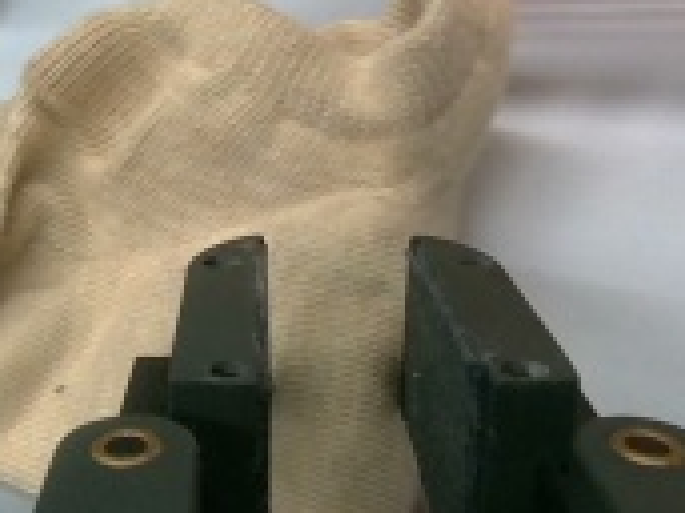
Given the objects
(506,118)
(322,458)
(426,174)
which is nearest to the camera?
(322,458)

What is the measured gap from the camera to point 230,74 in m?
0.12

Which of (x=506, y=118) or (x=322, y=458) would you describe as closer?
(x=322, y=458)

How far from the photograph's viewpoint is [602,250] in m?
0.14

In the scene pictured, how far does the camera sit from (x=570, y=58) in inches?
6.31

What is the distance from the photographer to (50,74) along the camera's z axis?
123mm

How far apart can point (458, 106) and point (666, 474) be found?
0.214 ft

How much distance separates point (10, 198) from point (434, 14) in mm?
64

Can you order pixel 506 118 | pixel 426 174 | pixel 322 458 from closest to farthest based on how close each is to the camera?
pixel 322 458 < pixel 426 174 < pixel 506 118

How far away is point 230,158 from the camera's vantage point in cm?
11.8

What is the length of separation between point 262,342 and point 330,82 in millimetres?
44

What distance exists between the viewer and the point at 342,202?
11.2cm

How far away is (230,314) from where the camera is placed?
0.275ft

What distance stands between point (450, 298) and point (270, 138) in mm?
40

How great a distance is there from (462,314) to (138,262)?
0.189ft

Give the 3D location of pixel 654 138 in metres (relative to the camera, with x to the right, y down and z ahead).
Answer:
(0.049, -0.019, 0.144)

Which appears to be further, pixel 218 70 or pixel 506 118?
pixel 506 118

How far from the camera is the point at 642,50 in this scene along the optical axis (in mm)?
156

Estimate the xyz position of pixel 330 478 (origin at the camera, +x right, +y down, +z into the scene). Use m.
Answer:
(-0.002, 0.025, 0.097)

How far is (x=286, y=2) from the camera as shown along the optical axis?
0.20 metres

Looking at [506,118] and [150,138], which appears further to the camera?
[506,118]

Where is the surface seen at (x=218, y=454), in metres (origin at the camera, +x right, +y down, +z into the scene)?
(-0.011, 0.017, 0.073)
